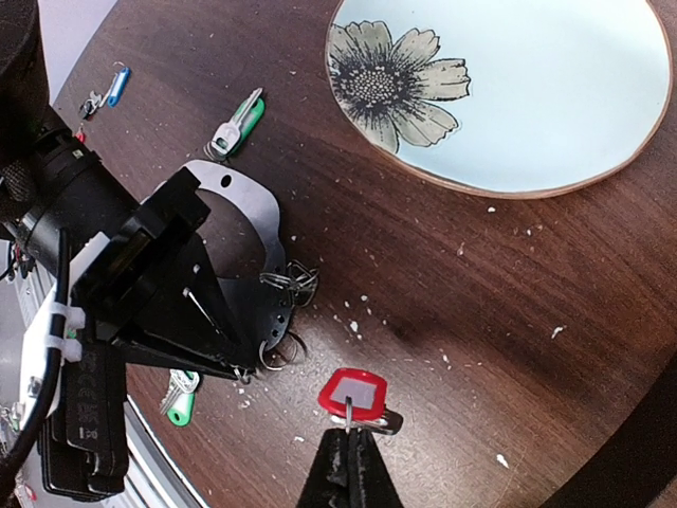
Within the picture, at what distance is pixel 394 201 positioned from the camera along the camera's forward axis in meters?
0.185

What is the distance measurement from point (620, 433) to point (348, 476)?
5.82 inches

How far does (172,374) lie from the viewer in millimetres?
227

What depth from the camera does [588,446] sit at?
0.419 ft

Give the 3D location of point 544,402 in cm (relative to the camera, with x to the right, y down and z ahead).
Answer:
(9.5, 7.1, 14.1)

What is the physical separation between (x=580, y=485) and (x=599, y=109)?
184 millimetres

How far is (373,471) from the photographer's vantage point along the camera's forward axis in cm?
6.9

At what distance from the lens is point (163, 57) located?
0.978 feet

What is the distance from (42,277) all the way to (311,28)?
0.428m

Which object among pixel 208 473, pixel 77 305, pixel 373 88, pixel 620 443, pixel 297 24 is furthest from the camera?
pixel 297 24

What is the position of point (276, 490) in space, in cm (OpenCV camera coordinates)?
(-4.1, 14.8, 18.7)

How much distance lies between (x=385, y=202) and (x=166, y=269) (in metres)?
0.112

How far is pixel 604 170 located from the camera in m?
0.123

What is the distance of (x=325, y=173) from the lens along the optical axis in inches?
7.98

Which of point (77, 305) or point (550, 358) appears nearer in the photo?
point (77, 305)

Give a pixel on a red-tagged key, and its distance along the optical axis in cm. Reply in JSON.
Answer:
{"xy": [359, 394], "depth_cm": 10.6}

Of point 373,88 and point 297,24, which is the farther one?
point 297,24

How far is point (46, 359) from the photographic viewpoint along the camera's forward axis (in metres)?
0.077
